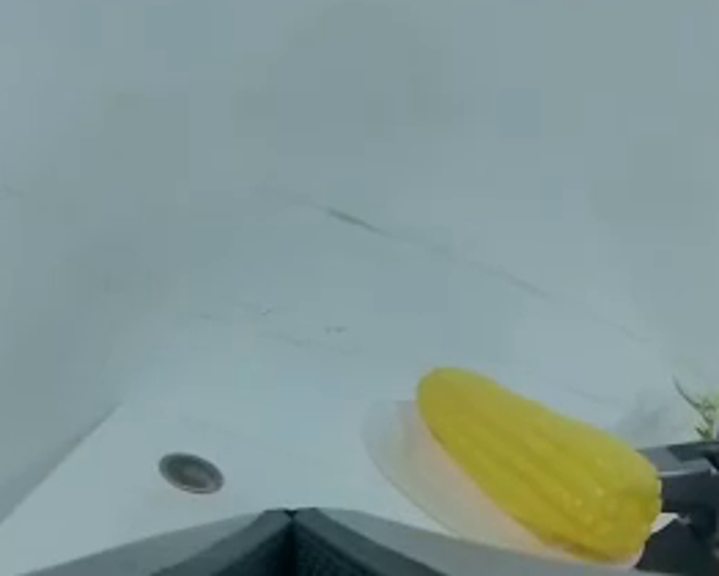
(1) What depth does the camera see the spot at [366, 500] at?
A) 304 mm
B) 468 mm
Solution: B
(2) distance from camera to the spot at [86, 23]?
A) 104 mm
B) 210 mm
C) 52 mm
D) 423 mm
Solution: D
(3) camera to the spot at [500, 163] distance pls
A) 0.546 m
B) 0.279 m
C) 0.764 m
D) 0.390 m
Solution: A
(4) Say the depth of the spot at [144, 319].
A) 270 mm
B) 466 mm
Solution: B
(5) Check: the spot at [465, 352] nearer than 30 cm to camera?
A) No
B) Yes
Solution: A
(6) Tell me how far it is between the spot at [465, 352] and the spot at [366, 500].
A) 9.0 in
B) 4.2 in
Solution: A
